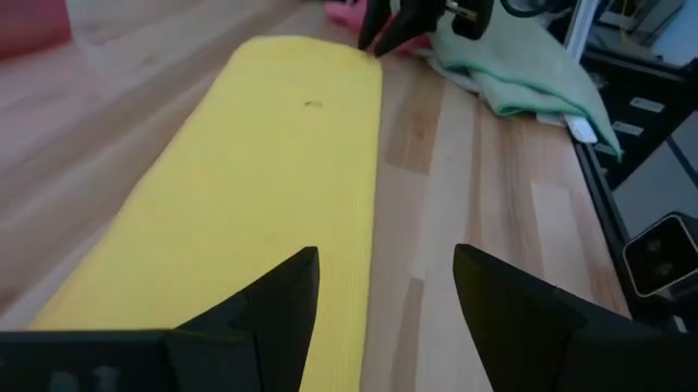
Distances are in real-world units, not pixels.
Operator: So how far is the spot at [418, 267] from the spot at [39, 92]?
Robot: 31.7 cm
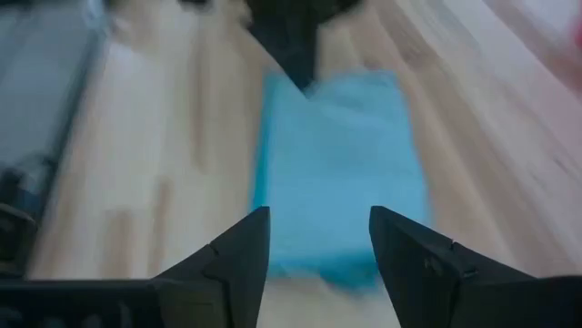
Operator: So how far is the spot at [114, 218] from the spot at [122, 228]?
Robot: 1.4 cm
